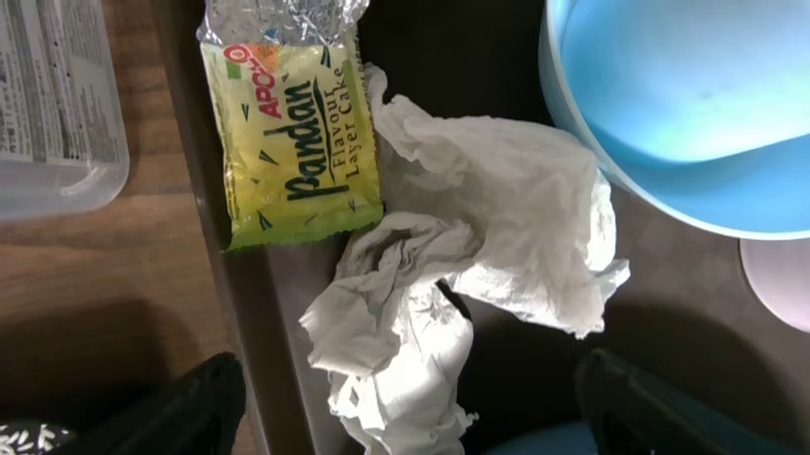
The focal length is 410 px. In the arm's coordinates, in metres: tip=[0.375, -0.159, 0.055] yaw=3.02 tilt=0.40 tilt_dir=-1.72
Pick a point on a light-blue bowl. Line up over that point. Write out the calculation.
Light-blue bowl: pixel (738, 195)
Spot straight below the gripper: (403, 330)
Offset right in the image ≈ 0.096 m
Offset up in the image ≈ 0.043 m
Image right, in the arm's axes = (cos(yaw), sin(yaw)) = (cos(3.02), sin(3.02)) = (-0.993, 0.121)
Image up, in the arm's axes = (-sin(yaw), cos(yaw)) = (-0.121, -0.993)
Move = offset right × image right + offset up × image up = 0.096 × (-0.993, 0.121) + 0.043 × (-0.121, -0.993) = (-0.101, -0.031) m
New position = tip + move = (0.375, -0.159) + (-0.101, -0.031) = (0.274, -0.190) m
Length of the move = √((-0.101)² + (-0.031)²) = 0.106 m
Already lined up (within 0.02 m)? 0.106 ≥ 0.02, so no
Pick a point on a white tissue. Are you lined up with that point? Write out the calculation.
White tissue: pixel (501, 175)
Spot straight below the gripper: (403, 330)
Offset right in the image ≈ 0.027 m
Offset up in the image ≈ 0.048 m
Image right, in the arm's axes = (cos(yaw), sin(yaw)) = (cos(3.02), sin(3.02)) = (-0.993, 0.121)
Image up, in the arm's axes = (-sin(yaw), cos(yaw)) = (-0.121, -0.993)
Move = offset right × image right + offset up × image up = 0.027 × (-0.993, 0.121) + 0.048 × (-0.121, -0.993) = (-0.033, -0.044) m
New position = tip + move = (0.375, -0.159) + (-0.033, -0.044) = (0.342, -0.203) m
Length of the move = √((-0.033)² + (-0.044)²) = 0.055 m
Lined up (within 0.02 m)? 0.055 ≥ 0.02, so no
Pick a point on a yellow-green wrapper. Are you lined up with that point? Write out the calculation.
Yellow-green wrapper: pixel (287, 90)
Spot straight below the gripper: (403, 330)
Offset right in the image ≈ -0.040 m
Offset up in the image ≈ 0.078 m
Image right, in the arm's axes = (cos(yaw), sin(yaw)) = (cos(3.02), sin(3.02)) = (-0.993, 0.121)
Image up, in the arm's axes = (-sin(yaw), cos(yaw)) = (-0.121, -0.993)
Move = offset right × image right + offset up × image up = -0.040 × (-0.993, 0.121) + 0.078 × (-0.121, -0.993) = (0.030, -0.082) m
New position = tip + move = (0.375, -0.159) + (0.030, -0.082) = (0.405, -0.241) m
Length of the move = √(0.030² + (-0.082)²) = 0.087 m
Lined up (within 0.02 m)? 0.087 ≥ 0.02, so no
